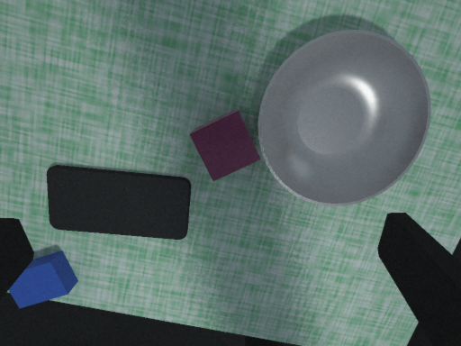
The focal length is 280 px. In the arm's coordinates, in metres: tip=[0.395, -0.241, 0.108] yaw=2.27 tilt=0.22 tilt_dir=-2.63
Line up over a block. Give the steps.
Block: at (224, 144)
Where the gripper would land: (215, 140)
Gap right in the picture ≈ 0.008 m
Gap up in the picture ≈ -0.004 m
Picture right, in the arm's axes = (cos(yaw), sin(yaw)) = (cos(2.27), sin(2.27)) = (-0.644, 0.765)
Picture up, in the arm's axes = (-sin(yaw), cos(yaw)) = (-0.765, -0.644)
Move = gap right · picture right + gap up · picture up = 0.008 · (-0.644, 0.765) + (-0.004) · (-0.765, -0.644) = (-0.002, 0.009) m
Goal = tip + move = (0.395, -0.241) + (-0.002, 0.009) = (0.393, -0.232) m
Distance to move = √((-0.002)² + 0.009²) = 0.009 m
Lined up already (within 0.02 m)? 0.009 < 0.02, so yes
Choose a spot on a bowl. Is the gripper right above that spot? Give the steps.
Bowl: at (344, 117)
Where the gripper would land: (215, 140)
Gap right in the picture ≈ 0.141 m
Gap up in the picture ≈ 0.015 m
Picture right, in the arm's axes = (cos(yaw), sin(yaw)) = (cos(2.27), sin(2.27)) = (-0.644, 0.765)
Picture up, in the arm's axes = (-sin(yaw), cos(yaw)) = (-0.765, -0.644)
Move = gap right · picture right + gap up · picture up = 0.141 · (-0.644, 0.765) + 0.015 · (-0.765, -0.644) = (-0.102, 0.098) m
Goal = tip + move = (0.395, -0.241) + (-0.102, 0.098) = (0.293, -0.143) m
Distance to move = √((-0.102)² + 0.098²) = 0.141 m
Lined up (within 0.02 m)? 0.141 ≥ 0.02, so no
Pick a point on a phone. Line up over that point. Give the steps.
Phone: at (118, 202)
Where the gripper would land: (215, 140)
Gap right in the picture ≈ -0.114 m
Gap up in the picture ≈ -0.074 m
Picture right, in the arm's axes = (cos(yaw), sin(yaw)) = (cos(2.27), sin(2.27)) = (-0.644, 0.765)
Picture up, in the arm's axes = (-sin(yaw), cos(yaw)) = (-0.765, -0.644)
Move = gap right · picture right + gap up · picture up = -0.114 · (-0.644, 0.765) + (-0.074) · (-0.765, -0.644) = (0.130, -0.040) m
Goal = tip + move = (0.395, -0.241) + (0.130, -0.040) = (0.525, -0.281) m
Distance to move = √(0.130² + (-0.040)²) = 0.136 m
Lined up already (within 0.02 m)? 0.136 ≥ 0.02, so no
